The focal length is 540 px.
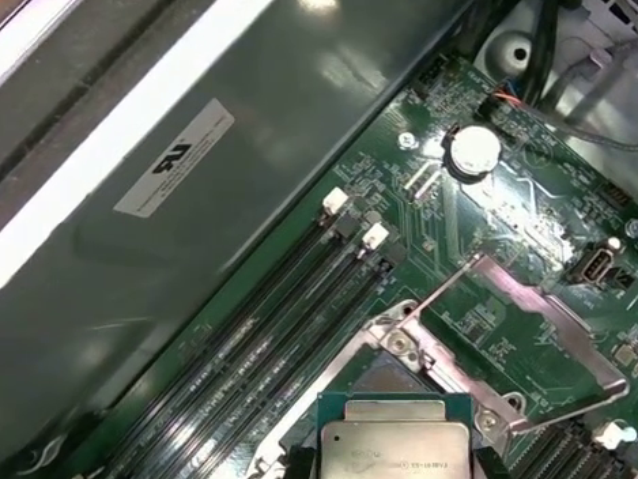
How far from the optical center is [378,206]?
22.1 cm

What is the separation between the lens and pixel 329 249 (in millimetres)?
216

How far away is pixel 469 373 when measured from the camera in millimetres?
210

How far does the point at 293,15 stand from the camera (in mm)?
107

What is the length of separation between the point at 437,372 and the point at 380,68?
0.11m

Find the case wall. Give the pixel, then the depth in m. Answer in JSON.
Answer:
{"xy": [241, 150], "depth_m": 0.141}

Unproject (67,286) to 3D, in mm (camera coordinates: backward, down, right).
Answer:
(-118, 10, -53)

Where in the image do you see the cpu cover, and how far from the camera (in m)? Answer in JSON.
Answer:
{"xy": [544, 308], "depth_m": 0.211}

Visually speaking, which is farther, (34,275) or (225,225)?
(225,225)

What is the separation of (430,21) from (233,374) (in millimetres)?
155

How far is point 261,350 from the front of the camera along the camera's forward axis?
21.6 cm

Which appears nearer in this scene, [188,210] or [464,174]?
[188,210]

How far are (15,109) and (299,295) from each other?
15.1cm

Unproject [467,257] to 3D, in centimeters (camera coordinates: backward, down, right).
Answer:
(-21.6, 0.8, 6.1)

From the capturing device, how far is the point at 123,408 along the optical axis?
0.22 metres

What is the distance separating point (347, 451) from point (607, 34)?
0.22 meters

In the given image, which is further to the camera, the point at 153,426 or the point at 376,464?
the point at 153,426

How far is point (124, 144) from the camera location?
0.07 metres

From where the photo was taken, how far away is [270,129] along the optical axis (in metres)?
0.15
